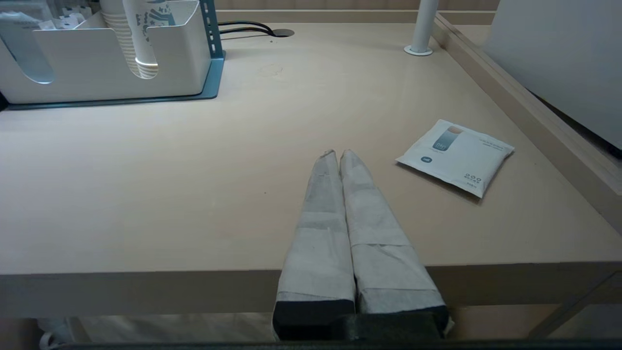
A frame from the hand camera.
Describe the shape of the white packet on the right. Flat and roughly rectangular
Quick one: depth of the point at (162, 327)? 23.7 in.
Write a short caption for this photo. Robot gripper over a pale tabletop
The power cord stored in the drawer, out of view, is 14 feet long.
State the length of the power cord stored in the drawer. The power cord in the drawer is 14 feet long.
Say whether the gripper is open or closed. The gripper is closed, with its finger tips together.
